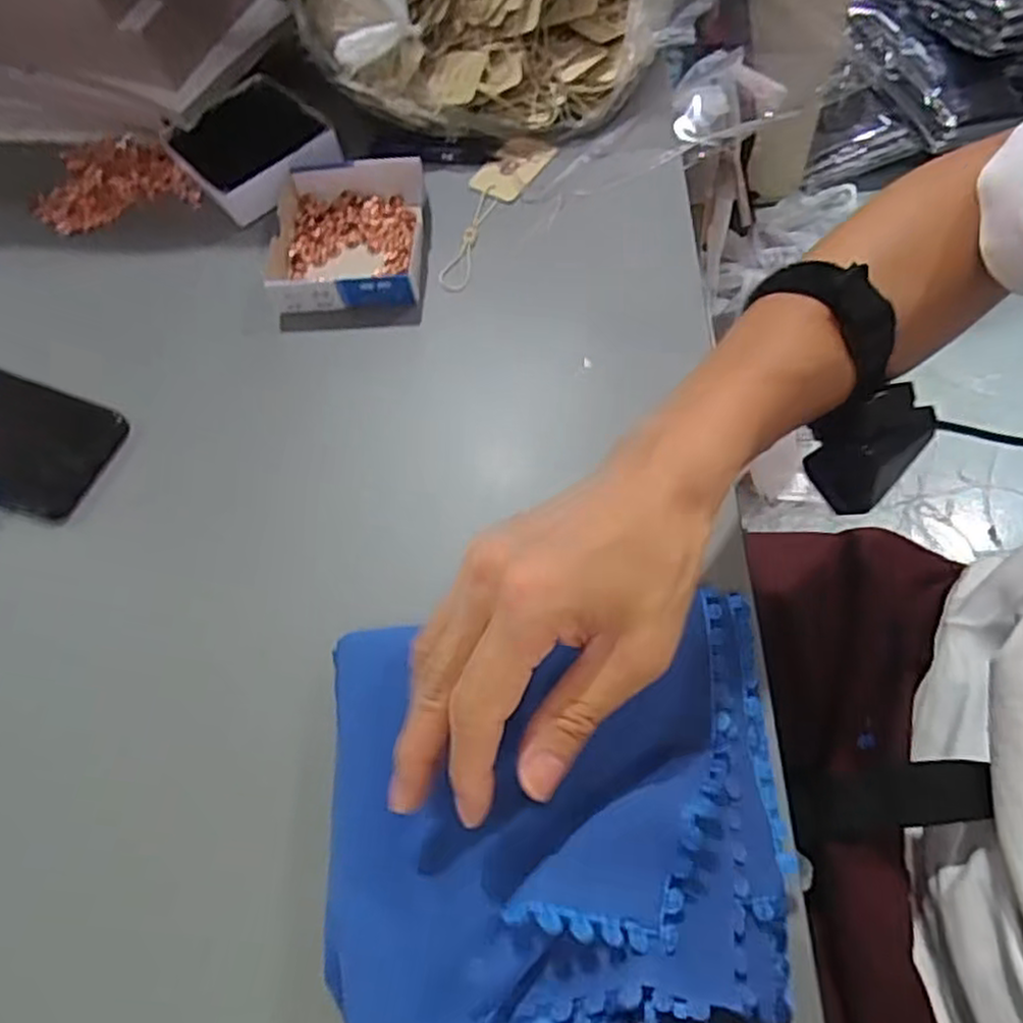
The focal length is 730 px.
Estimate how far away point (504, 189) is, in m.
0.515
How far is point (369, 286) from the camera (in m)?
0.486
